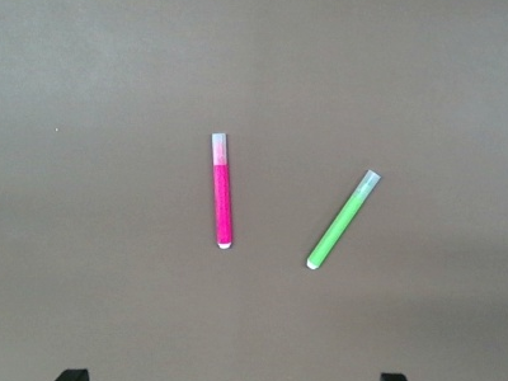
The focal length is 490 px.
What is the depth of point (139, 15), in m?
0.543
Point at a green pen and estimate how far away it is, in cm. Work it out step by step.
Pixel: (354, 201)
Edge pixels: (310, 267), (375, 173)
Apparent size = √((375 - 310)² + (267 - 173)²) = 114 px
Physical size ≈ 13.2 cm
Depth = focal length × physical size / apparent size = 490 × 13.2 / 114 = 56.7 cm
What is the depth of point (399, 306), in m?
0.588
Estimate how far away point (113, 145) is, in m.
0.568
